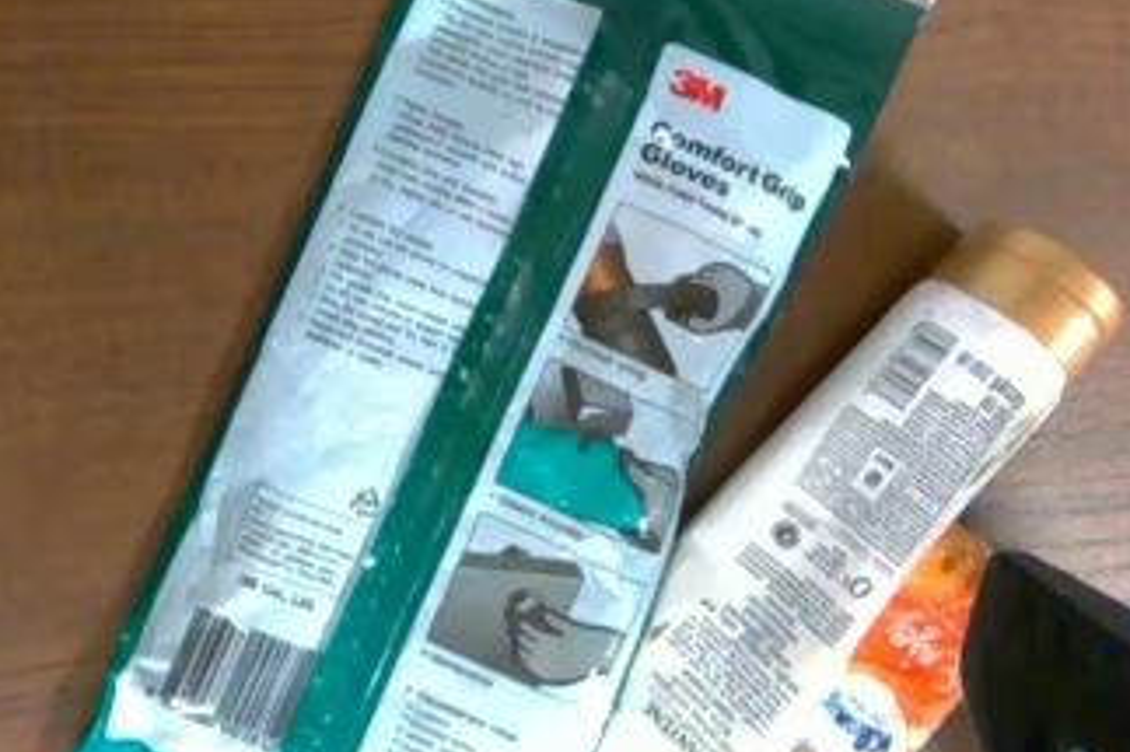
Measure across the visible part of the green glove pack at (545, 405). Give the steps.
Actual span ~ 12.5 cm
Opposite edges: (281, 288), (694, 471)
Span in the image = sqrt((694 - 281)**2 + (471 - 288)**2) = 452 px
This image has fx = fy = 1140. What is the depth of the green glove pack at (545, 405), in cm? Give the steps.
Distance = focal length * actual span / span in the image = 1140 * 12.5 / 452 = 31.5 cm
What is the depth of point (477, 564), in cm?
31.6
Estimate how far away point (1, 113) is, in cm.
31.0
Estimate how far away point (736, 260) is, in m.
0.32
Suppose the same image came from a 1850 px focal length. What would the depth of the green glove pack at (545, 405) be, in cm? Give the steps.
Distance = focal length * actual span / span in the image = 1850 * 12.5 / 452 = 51.2 cm
